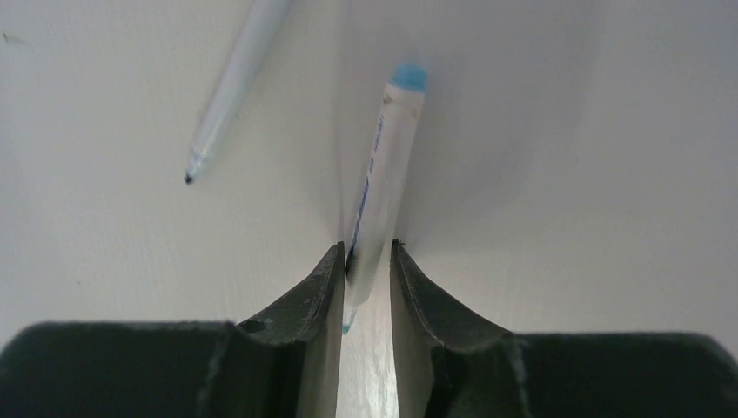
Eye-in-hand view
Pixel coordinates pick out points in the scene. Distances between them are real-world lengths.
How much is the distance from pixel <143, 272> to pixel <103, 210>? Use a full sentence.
In the real scene, pixel <143, 272> and pixel <103, 210> are separated by 33 millimetres, point to point.
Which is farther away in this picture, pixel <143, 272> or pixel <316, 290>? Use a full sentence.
Comparing pixel <316, 290> and pixel <143, 272>, the more distant object is pixel <143, 272>.
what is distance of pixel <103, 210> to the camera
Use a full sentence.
The z-distance from the camera to pixel <103, 210> is 167 millimetres.
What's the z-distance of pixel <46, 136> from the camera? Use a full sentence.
From where the picture was taken, pixel <46, 136> is about 158 millimetres away.
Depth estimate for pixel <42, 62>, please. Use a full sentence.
Pixel <42, 62> sits 146 millimetres from the camera.
